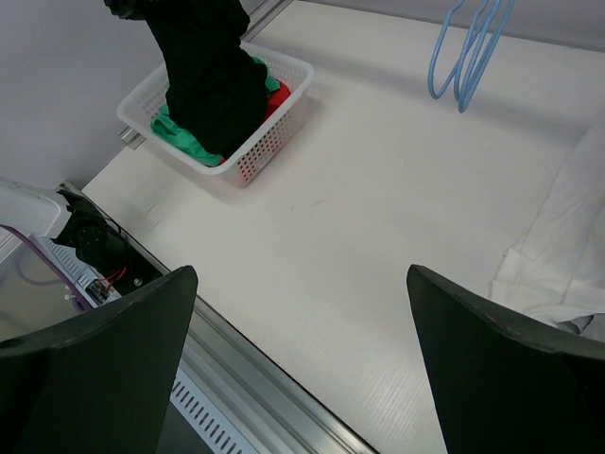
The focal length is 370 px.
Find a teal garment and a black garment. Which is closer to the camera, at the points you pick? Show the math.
Teal garment: pixel (180, 137), depth ≈ 62.8 cm
Black garment: pixel (217, 92), depth ≈ 54.0 cm
Depths: 54.0 < 62.8
Answer: black garment
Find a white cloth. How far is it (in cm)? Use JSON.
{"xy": [551, 274], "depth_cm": 45.9}
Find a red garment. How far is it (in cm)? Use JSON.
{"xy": [278, 96], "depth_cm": 65.3}
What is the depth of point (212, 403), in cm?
49.6
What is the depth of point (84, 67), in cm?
75.0
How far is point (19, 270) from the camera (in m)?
0.74
